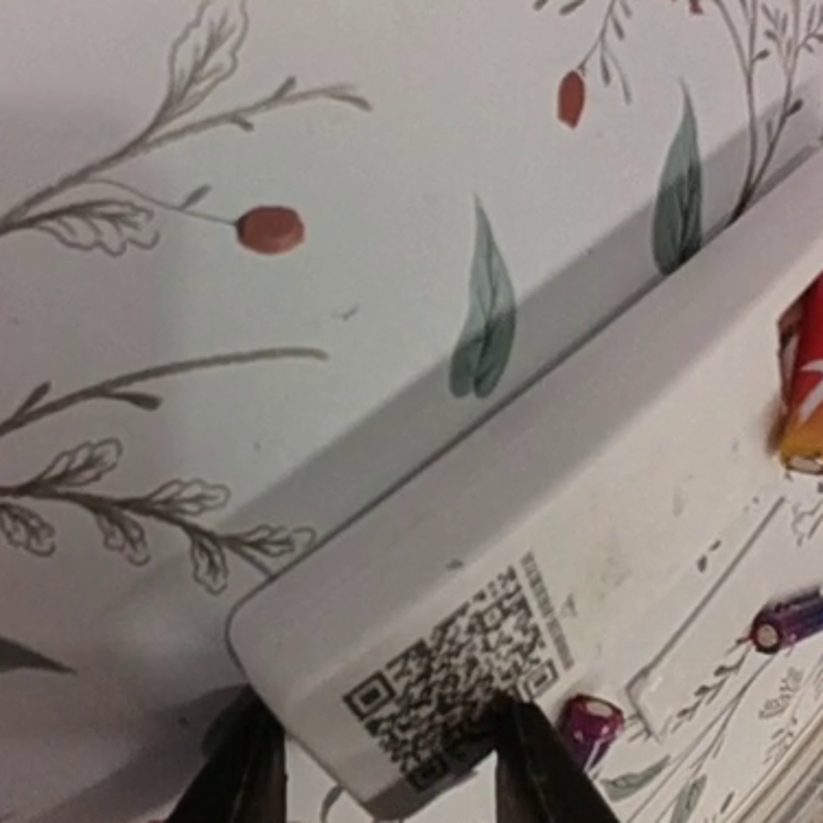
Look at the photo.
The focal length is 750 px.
**By how much should the gripper move forward to bring its tips level with the purple battery located at (587, 725)? I need it in m. Number only.**
0.023

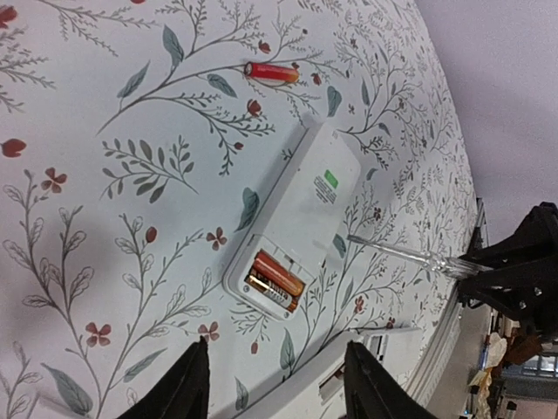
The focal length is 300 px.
**By how much should the gripper move forward to bring its tips level with the orange-red battery located at (253, 70)? I need it in m. Number only.**
0.137

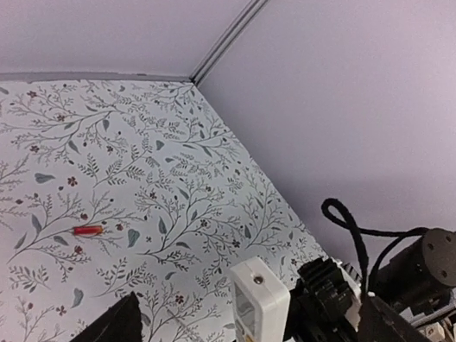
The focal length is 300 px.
**By how much should the gripper move forward to bring its tips level with the white remote control located at (261, 296)? I need it in m. Number only.**
0.036

